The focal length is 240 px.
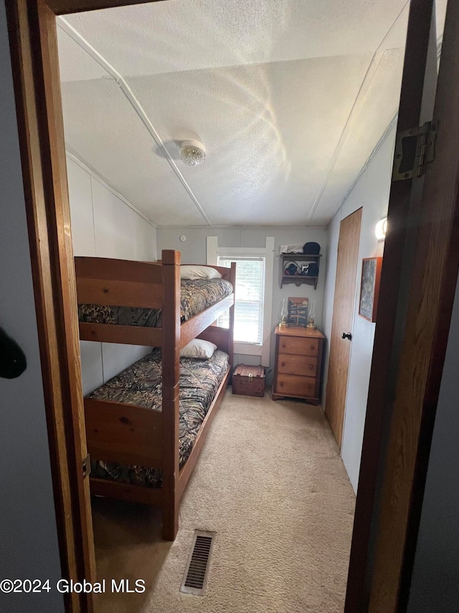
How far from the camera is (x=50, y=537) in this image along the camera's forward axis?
2.33 feet

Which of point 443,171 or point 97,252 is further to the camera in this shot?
point 97,252

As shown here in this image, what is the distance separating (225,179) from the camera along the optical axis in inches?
83.2

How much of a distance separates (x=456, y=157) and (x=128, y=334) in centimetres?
139

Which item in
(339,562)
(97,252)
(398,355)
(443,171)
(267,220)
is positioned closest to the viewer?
(443,171)

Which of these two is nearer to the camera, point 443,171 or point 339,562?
point 443,171

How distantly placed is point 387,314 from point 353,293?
1.58 m

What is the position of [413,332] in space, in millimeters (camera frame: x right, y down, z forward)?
(396, 57, 523)

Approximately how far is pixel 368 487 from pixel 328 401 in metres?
2.21

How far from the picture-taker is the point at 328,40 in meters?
0.94

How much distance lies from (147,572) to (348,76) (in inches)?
105

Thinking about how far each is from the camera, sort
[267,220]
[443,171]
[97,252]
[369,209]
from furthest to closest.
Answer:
[267,220]
[97,252]
[369,209]
[443,171]

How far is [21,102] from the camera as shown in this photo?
1.74 ft

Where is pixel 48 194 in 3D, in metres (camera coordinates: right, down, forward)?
(-0.43, -0.27, 0.58)

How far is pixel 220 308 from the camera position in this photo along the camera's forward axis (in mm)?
2334

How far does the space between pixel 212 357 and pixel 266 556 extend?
74.7 inches

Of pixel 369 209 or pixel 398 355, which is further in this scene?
pixel 369 209

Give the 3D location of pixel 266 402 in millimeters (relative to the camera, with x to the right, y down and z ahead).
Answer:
(468, 1197, 3041)

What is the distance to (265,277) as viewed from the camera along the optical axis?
130 inches

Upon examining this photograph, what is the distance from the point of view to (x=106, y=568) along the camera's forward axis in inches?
51.4

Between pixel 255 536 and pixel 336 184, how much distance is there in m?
2.66

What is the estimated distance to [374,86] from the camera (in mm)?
1152

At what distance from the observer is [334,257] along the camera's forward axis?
2690mm
